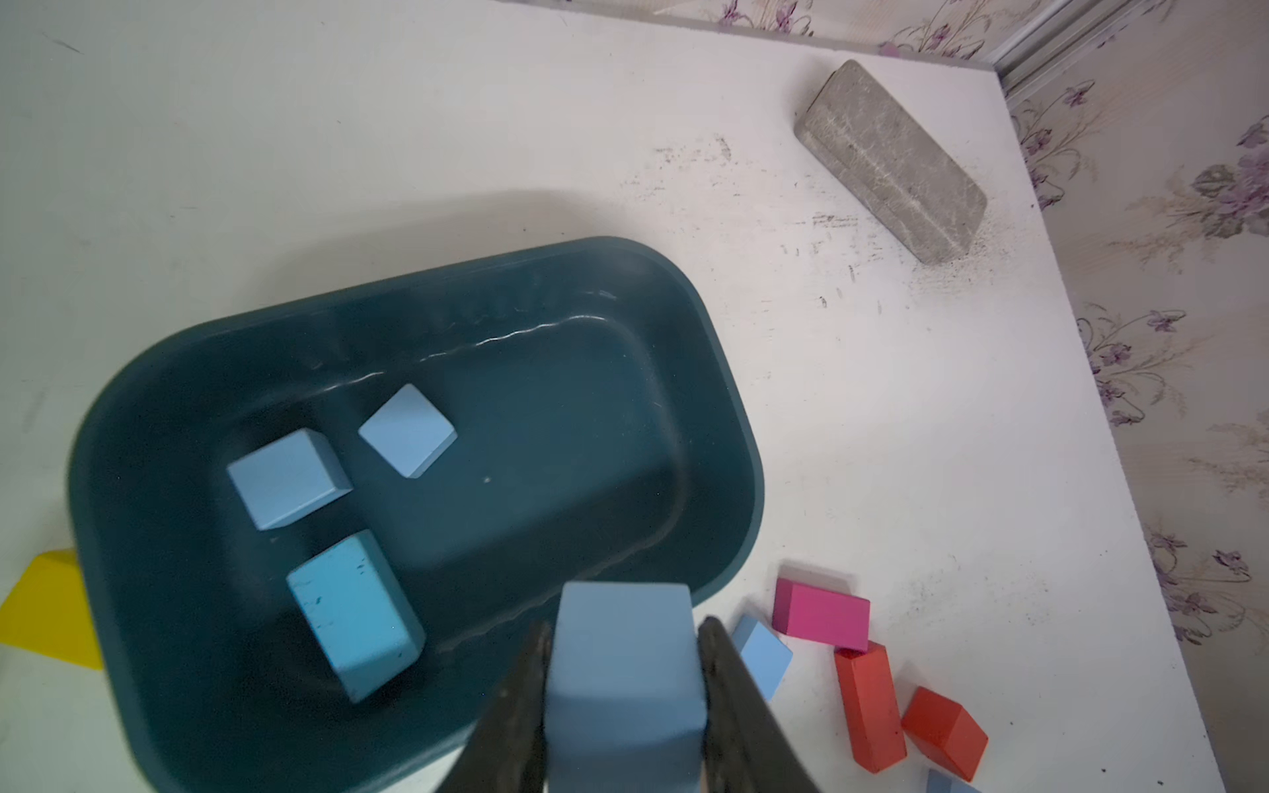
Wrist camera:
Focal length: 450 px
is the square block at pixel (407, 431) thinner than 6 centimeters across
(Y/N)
Y
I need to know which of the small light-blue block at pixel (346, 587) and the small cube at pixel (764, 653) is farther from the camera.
small cube
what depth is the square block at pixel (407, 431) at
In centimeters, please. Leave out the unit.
20.3
